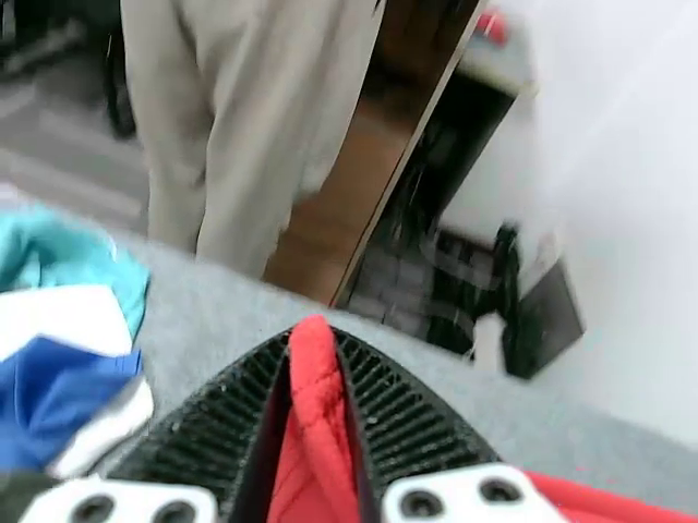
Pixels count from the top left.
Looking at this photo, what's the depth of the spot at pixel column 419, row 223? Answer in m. 1.897 m
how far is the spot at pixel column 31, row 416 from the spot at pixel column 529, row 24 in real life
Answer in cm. 160.7 cm
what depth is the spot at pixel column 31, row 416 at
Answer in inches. 14.9 in
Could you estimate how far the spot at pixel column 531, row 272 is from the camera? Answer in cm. 153.2 cm
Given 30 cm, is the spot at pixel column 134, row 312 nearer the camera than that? No
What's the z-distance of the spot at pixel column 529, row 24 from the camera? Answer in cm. 149.7 cm
